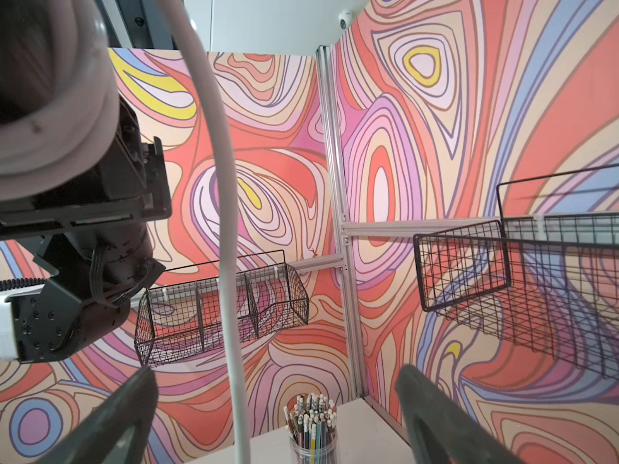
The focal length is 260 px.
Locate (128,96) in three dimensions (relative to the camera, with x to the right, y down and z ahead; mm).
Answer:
(-438, -306, 573)

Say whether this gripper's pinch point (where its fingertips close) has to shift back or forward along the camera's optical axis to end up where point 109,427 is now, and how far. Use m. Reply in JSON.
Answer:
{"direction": "back", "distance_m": 0.033}

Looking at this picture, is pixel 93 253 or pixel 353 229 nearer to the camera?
pixel 93 253

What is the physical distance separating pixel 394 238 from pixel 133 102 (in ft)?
2.287

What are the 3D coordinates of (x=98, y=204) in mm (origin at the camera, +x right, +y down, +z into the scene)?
(-126, -16, 139)

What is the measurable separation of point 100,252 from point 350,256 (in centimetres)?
67.0

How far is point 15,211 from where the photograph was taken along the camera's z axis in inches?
4.70

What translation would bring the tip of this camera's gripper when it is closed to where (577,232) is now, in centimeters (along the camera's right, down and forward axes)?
(30.1, -5.0, 23.2)

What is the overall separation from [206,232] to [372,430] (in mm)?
609

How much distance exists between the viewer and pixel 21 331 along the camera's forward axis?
196 millimetres

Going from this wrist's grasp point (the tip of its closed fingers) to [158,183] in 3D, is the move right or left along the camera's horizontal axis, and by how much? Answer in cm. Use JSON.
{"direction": "left", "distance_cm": 9.5}

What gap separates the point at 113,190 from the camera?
0.140 meters

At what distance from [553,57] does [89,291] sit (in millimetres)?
576

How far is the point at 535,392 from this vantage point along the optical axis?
0.426 m

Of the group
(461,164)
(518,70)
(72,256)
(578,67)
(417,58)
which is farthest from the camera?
(417,58)

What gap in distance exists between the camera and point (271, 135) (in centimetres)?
72.1

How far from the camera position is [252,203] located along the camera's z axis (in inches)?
27.44

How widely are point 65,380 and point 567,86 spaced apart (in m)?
1.002

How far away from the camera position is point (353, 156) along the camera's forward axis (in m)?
0.736

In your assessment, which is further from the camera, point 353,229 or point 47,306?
point 353,229

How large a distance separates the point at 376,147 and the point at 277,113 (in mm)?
289

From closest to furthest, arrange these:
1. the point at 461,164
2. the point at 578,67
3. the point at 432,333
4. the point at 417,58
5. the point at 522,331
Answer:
the point at 578,67, the point at 522,331, the point at 461,164, the point at 417,58, the point at 432,333

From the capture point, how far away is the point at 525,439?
442mm

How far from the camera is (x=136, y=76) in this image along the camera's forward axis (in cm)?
58.0

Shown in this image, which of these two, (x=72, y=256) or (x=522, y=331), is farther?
(x=522, y=331)

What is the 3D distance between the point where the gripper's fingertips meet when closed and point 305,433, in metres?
0.415

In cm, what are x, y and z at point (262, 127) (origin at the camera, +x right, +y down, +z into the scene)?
(-13.6, -27.1, 70.9)
